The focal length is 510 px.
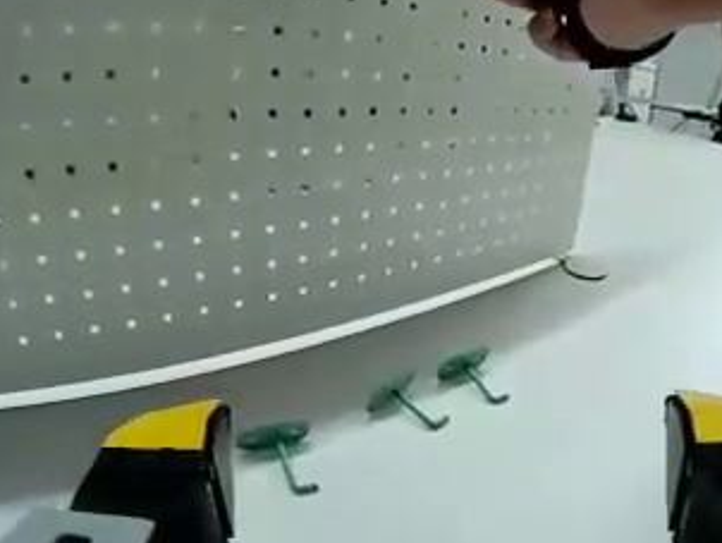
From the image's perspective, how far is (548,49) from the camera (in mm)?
215

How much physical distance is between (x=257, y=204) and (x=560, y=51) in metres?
0.209

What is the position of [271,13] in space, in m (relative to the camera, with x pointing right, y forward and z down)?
(-0.059, 0.274, -0.151)

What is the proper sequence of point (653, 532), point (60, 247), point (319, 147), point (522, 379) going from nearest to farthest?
point (653, 532) → point (60, 247) → point (319, 147) → point (522, 379)

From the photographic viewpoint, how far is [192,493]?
0.082m

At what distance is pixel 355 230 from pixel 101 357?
208 mm

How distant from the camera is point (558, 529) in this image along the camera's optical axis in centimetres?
23.8

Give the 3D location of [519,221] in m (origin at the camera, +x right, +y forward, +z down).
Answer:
(0.158, 0.486, -0.048)

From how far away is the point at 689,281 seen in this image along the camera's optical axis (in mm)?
508

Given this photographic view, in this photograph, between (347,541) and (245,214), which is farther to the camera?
(245,214)

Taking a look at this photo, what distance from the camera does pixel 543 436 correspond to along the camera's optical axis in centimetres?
30.8

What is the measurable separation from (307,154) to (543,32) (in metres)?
0.176

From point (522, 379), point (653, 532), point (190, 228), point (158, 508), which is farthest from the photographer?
point (522, 379)

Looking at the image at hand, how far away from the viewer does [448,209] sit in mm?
424

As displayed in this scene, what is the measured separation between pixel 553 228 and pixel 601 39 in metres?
0.380

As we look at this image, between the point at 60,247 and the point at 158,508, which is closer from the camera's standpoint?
the point at 158,508

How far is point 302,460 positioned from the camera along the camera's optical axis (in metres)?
0.289

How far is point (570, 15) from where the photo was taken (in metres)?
0.197

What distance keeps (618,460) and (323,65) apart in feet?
1.047

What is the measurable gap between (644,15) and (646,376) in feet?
1.022

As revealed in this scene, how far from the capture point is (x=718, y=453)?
7.3cm

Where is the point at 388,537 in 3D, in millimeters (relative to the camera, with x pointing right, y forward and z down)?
(9, 240, 141)

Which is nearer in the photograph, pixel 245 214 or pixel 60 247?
pixel 60 247
